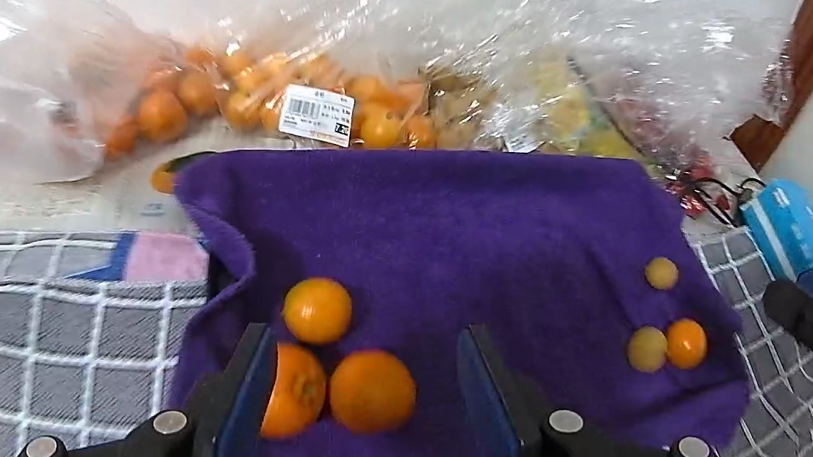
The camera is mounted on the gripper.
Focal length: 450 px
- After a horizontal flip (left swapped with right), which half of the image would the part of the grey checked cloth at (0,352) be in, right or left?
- Right
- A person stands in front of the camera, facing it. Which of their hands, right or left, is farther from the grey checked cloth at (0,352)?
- Left
